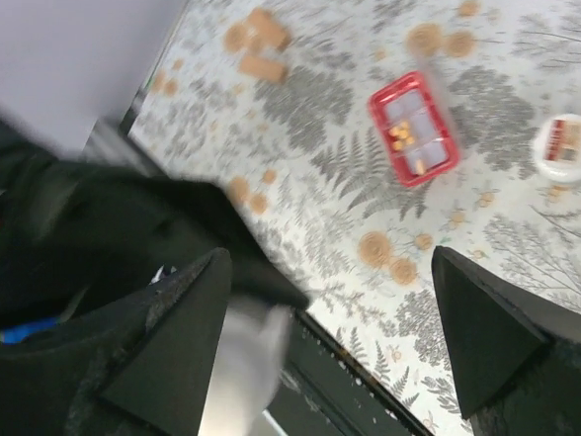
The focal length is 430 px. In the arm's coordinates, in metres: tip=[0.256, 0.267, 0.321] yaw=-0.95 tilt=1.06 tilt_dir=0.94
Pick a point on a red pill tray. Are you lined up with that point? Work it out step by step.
Red pill tray: pixel (435, 146)
Going straight down, the gripper lands at: (489, 249)
Gap right in the picture ~ -0.049 m
Gap up in the picture ~ 0.108 m
Picture right, in the arm's axes = (cos(yaw), sin(yaw)) = (cos(-0.95), sin(-0.95)) = (0.582, -0.813)
Picture up, in the arm's axes = (-sin(yaw), cos(yaw)) = (0.813, 0.582)
Move = gap right * picture right + gap up * picture up = -0.049 * (0.582, -0.813) + 0.108 * (0.813, 0.582) = (0.059, 0.103) m
Target = tip + move = (0.256, 0.267) + (0.059, 0.103) = (0.315, 0.370) m
Length of the move = sqrt(0.059**2 + 0.103**2) = 0.119 m
Lined up (within 0.02 m)? 0.119 >= 0.02, so no
